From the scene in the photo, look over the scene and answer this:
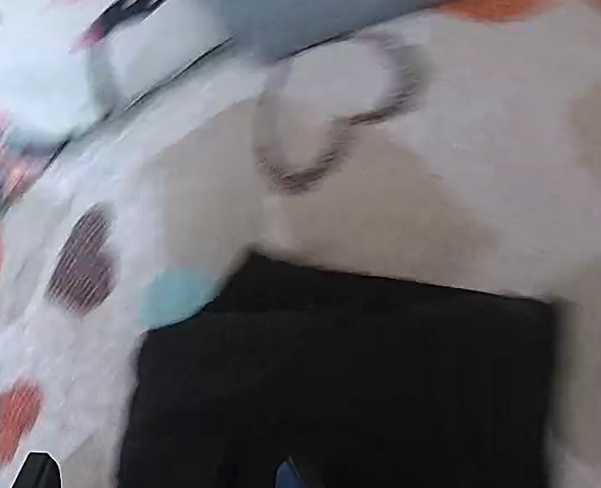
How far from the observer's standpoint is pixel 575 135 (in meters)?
0.192

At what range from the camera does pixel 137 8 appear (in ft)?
0.921

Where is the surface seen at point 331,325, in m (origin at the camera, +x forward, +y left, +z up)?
(0.173, -0.011, -0.027)

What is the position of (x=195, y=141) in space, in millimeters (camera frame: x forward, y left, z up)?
(314, 63, 65)

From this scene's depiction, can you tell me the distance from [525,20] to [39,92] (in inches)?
11.88

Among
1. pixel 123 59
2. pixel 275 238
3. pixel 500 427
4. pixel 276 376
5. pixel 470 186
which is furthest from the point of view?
pixel 123 59

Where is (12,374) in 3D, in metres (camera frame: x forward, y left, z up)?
(0.297, 0.191, -0.085)

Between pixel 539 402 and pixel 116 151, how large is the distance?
0.312 m

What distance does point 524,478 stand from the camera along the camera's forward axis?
0.129 meters

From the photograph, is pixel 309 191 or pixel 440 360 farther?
pixel 309 191

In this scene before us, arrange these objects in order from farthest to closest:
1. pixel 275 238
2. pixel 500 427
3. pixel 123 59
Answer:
pixel 123 59 → pixel 275 238 → pixel 500 427

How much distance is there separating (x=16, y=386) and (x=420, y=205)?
268mm

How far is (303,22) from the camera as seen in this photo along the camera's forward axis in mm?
272

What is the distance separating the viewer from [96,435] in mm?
239

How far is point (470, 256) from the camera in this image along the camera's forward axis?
191mm

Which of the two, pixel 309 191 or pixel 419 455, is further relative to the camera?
pixel 309 191

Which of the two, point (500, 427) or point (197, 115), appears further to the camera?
point (197, 115)

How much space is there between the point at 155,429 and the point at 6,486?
0.528 ft

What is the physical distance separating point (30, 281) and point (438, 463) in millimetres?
310

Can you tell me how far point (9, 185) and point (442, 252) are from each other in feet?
1.071

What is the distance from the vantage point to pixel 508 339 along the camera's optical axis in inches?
5.97

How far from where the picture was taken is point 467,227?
0.198 metres

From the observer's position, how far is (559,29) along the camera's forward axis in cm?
21.9
